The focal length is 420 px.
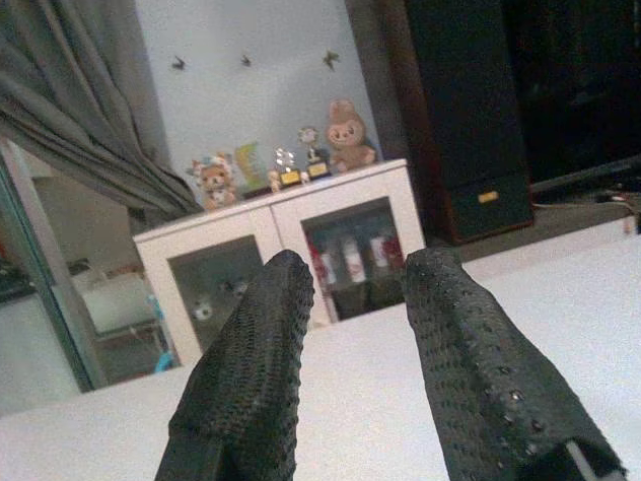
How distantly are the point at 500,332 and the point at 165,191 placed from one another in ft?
4.18

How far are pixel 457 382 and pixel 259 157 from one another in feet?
3.92

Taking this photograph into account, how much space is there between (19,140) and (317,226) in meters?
0.89

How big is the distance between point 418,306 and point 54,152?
1379 millimetres

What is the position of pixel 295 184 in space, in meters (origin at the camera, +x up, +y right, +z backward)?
(0.164, -0.072, -1.209)

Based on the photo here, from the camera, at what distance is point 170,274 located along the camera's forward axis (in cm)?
100.5

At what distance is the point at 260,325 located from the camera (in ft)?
0.23

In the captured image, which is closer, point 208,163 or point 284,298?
point 284,298

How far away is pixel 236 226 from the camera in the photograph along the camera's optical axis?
1.00 m

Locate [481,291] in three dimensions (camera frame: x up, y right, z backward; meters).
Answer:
(-0.009, 0.030, -0.076)

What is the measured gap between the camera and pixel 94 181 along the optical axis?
1199 mm

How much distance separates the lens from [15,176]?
1293 mm

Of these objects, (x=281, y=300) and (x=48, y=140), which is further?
(x=48, y=140)

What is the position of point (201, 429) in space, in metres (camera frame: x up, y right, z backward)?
(-0.026, -0.016, -0.057)

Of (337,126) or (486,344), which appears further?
(337,126)

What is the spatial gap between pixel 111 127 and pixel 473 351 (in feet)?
4.26

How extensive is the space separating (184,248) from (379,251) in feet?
1.60

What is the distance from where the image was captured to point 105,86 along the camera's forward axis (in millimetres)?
1133

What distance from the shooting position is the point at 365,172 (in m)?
1.01

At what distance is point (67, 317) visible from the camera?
1.37 meters

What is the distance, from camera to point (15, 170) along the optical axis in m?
1.29
